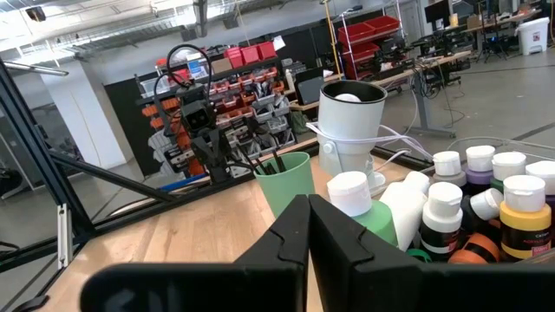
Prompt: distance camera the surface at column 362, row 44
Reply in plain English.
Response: About 4.47 meters from the camera.

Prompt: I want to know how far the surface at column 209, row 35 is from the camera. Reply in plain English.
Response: Depth: 4.75 meters.

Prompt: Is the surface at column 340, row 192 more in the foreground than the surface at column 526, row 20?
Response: Yes

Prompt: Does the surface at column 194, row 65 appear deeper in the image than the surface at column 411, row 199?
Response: Yes

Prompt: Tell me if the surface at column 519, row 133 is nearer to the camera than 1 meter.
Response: No

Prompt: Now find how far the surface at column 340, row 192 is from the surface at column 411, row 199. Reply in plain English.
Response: Somewhere around 0.15 meters.

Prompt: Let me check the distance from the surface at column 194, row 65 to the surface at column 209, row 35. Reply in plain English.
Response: Roughly 2.91 meters in a straight line.

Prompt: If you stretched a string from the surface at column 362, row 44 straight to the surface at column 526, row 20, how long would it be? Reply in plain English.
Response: 3.26 meters or so.

